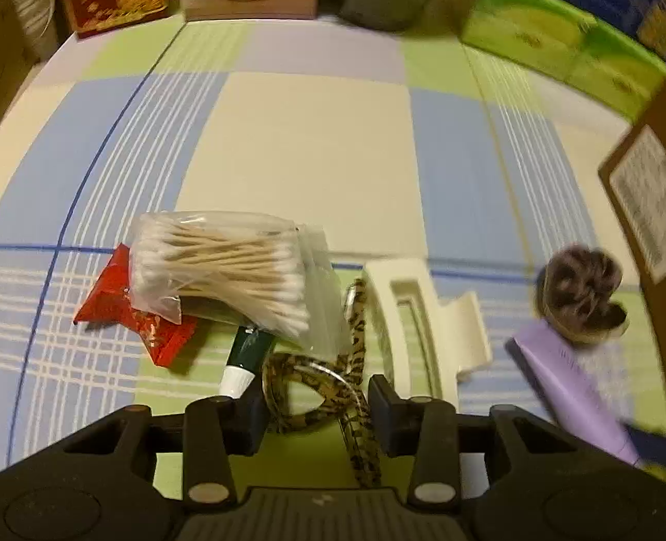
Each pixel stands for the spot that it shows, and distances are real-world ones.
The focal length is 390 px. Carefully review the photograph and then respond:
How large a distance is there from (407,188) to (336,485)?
17.3cm

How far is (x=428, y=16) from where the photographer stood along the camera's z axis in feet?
1.194

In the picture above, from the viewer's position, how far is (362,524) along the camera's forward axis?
0.170ft

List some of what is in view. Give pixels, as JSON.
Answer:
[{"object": "red foil packet", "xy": [123, 299]}, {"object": "white cap", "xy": [237, 381]}, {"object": "leopard-print looped hair band", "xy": [309, 385]}]

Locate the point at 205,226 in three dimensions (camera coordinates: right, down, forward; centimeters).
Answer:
(-5.5, -1.9, 15.9)

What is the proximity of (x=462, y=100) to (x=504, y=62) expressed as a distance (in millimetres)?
121

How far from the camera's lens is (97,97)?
0.814 ft

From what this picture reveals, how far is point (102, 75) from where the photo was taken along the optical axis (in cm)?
26.2

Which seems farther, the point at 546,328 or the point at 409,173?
the point at 409,173

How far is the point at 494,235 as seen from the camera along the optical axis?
22.6 centimetres

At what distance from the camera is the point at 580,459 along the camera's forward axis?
0.060 meters

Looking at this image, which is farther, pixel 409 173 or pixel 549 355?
pixel 409 173

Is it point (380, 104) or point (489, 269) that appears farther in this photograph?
point (380, 104)

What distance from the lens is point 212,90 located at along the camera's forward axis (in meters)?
0.260

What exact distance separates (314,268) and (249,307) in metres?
0.044

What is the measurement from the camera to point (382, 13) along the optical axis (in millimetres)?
309

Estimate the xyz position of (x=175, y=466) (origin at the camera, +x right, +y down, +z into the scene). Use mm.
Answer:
(-68, 84, 140)

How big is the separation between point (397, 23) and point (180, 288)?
0.334 m
